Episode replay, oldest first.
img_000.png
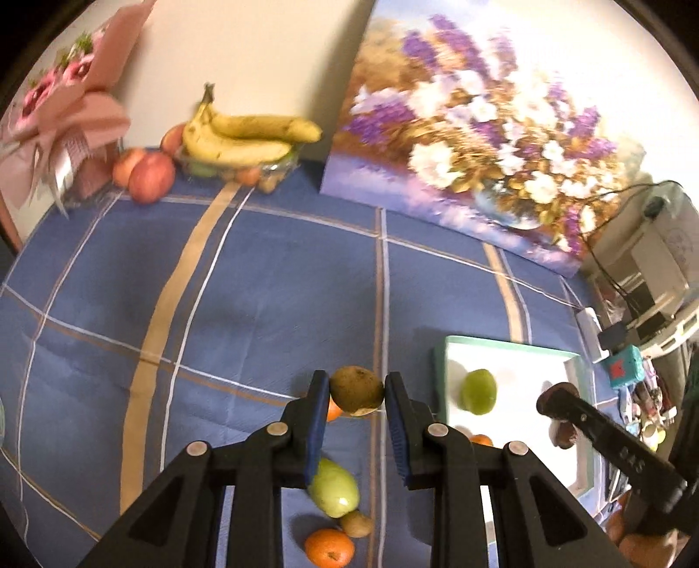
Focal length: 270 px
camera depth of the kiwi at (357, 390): 0.12 m.
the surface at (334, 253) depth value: 0.32 m.
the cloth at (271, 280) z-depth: 0.28 m.
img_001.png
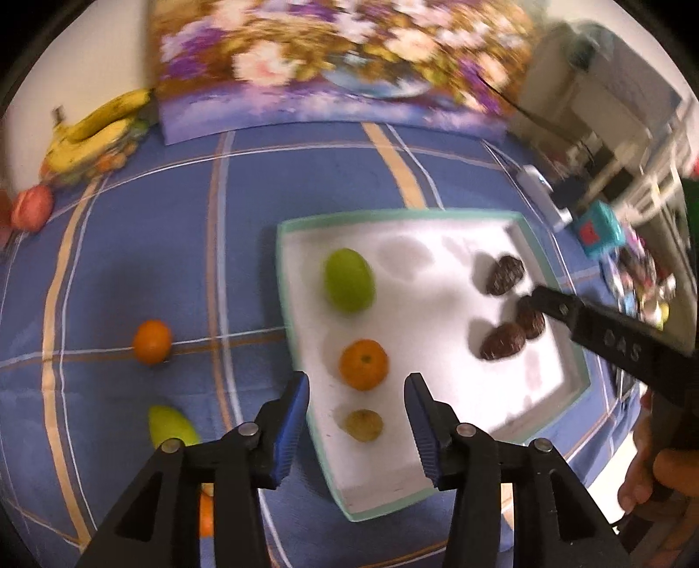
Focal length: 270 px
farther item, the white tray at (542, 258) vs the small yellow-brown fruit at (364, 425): The white tray.
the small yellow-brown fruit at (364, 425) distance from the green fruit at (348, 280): 0.10 m.
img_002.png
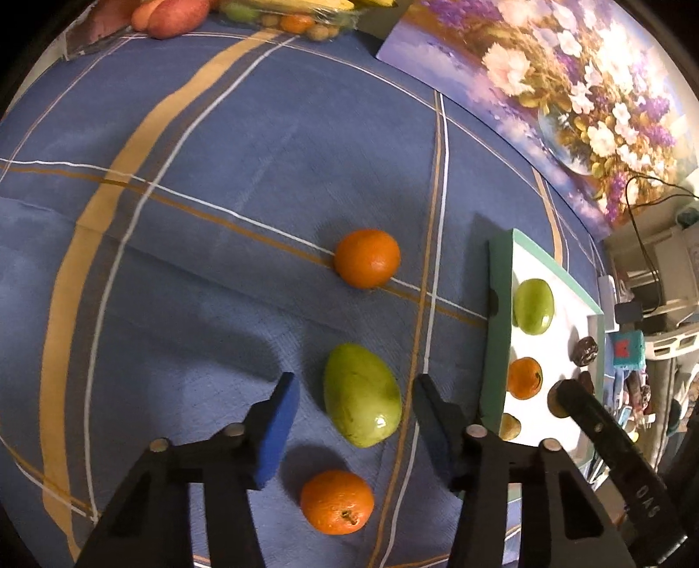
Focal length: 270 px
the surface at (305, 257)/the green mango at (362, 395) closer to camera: The green mango at (362, 395).
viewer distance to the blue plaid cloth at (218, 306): 0.13 m.
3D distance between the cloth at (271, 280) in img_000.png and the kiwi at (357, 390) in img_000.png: 0.20 m.
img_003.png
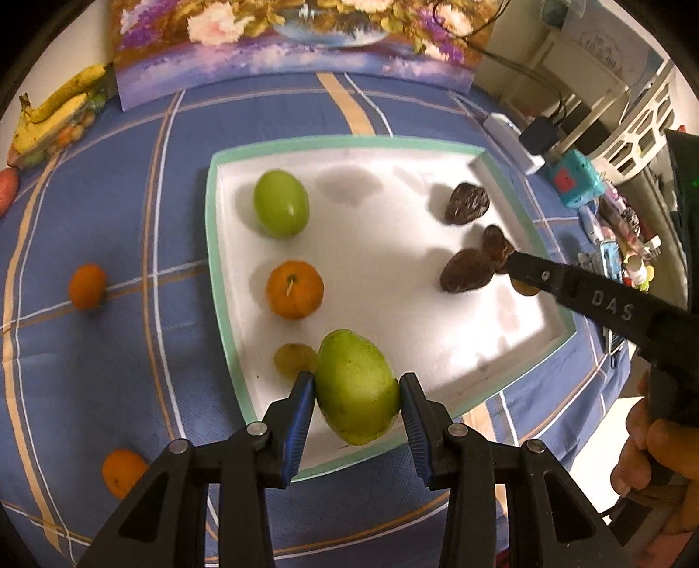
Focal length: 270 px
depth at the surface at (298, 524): 0.13 m.
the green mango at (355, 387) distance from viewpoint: 0.10 m.
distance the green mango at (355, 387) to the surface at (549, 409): 0.23 m.
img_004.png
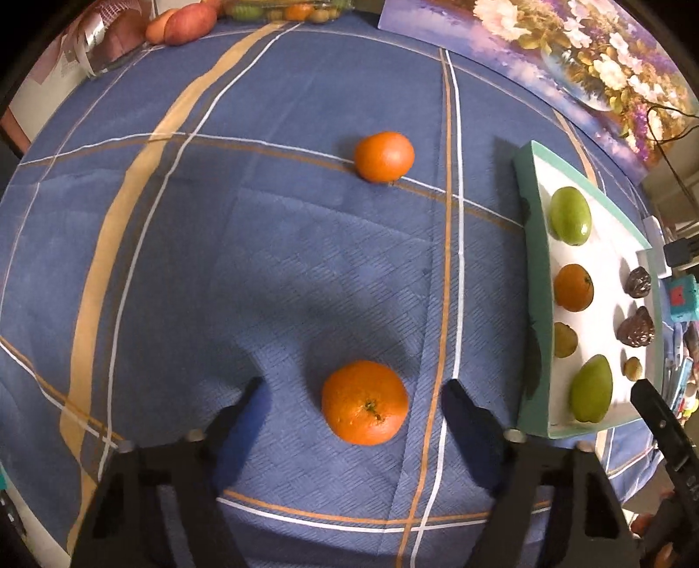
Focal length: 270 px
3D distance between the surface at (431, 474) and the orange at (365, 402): 0.07 m.
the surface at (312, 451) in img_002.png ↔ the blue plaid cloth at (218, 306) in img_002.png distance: 0.09 m.
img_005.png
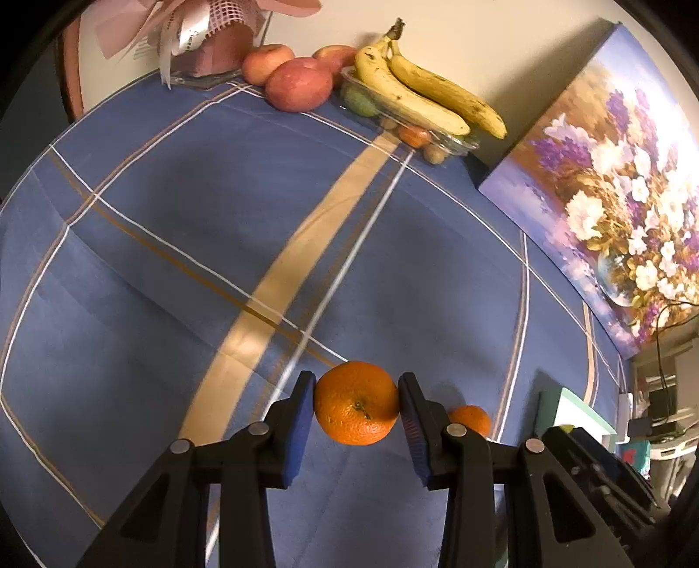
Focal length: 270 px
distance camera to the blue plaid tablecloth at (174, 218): 0.16 m.
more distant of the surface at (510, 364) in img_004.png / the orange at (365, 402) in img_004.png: The surface at (510, 364) in img_004.png.
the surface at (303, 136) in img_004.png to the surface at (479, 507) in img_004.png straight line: 0.28 m.
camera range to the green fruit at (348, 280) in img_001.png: 0.19 m.
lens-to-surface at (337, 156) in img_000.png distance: 0.33 m.
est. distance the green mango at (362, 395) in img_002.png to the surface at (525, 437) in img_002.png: 0.20 m.
